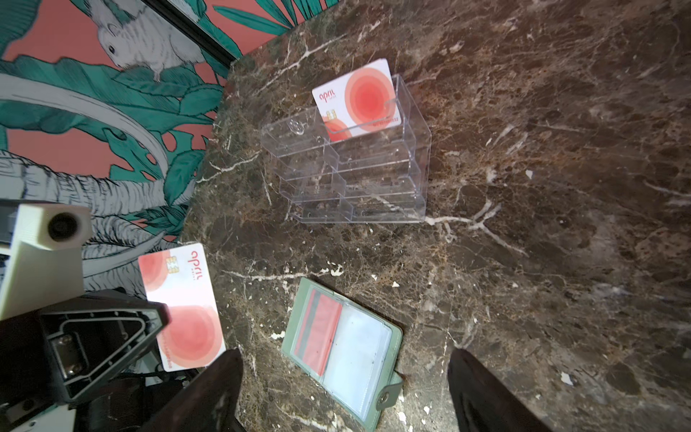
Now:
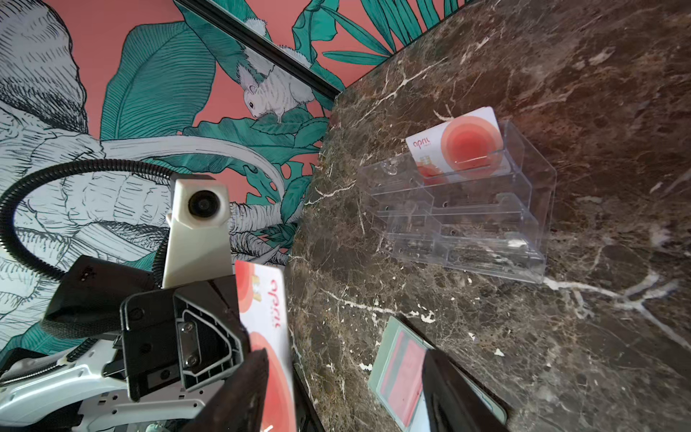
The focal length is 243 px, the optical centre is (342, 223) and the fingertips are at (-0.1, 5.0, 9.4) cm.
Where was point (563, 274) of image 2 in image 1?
[437, 212]
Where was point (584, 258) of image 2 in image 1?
[450, 197]
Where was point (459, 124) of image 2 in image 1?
[360, 76]
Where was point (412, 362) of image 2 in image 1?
[324, 315]
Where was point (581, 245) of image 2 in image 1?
[447, 188]
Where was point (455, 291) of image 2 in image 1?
[360, 242]
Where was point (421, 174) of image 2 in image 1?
[328, 130]
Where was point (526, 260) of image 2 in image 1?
[412, 206]
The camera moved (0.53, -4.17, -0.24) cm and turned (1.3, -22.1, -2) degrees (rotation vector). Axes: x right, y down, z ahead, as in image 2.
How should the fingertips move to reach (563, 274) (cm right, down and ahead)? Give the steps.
Same point in image 1: (437, 212)
Lens distortion: small, but non-square pixels can throw off triangulation
Estimated depth: about 21.0 cm
Right of the camera: about 19.1 cm
Down from the camera: about 4.1 cm
Offset = (right, down, depth) - fingertips = (19.1, 4.1, 21.0) - (-0.1, 5.0, 9.4) = (19.2, -0.9, 11.6) cm
Between the fingers? no
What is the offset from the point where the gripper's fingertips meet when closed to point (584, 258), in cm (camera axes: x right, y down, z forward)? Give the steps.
Same point in image 1: (450, 197)
Lens distortion: small, but non-square pixels can throw off triangulation
Estimated depth: about 20.1 cm
Right of the camera: about 20.1 cm
Down from the camera: about 2.7 cm
Offset = (right, down, depth) - fingertips = (20.1, 2.7, 20.1) - (-0.1, 5.0, 9.4) = (20.2, -2.3, 10.7) cm
Between the fingers? no
